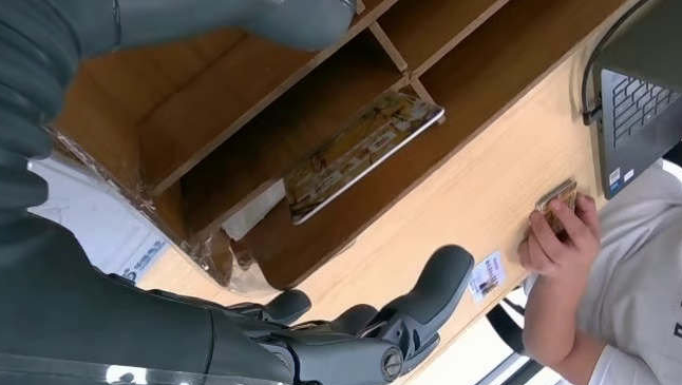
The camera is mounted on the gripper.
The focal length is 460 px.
Which sits closer to the camera, point <598, 179> or point <532, 127>, in this frame?
point <532, 127>
Which one's nearer, point <625, 337> or point <557, 272>?
point <557, 272>
depth from camera for point <652, 16>
Round it.
16 inches
Report the depth value at point <462, 237>. Round it.
19 inches
